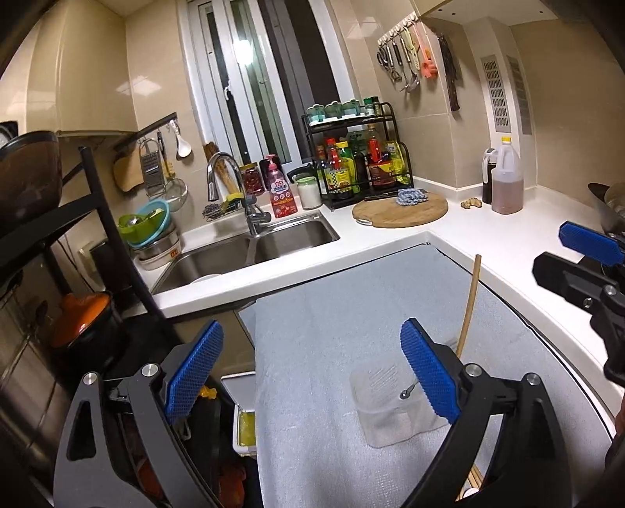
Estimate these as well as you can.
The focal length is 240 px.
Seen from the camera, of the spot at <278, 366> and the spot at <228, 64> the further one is the spot at <228, 64>.
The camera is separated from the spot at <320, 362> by 39.8 centimetres.
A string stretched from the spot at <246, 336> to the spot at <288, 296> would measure 21.6 centimetres.
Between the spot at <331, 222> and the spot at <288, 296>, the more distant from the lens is the spot at <331, 222>.
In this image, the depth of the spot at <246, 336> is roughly 67.9 centimetres.
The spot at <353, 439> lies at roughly 25.5 centimetres from the camera.
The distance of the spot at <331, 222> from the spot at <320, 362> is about 56.3 centimetres.
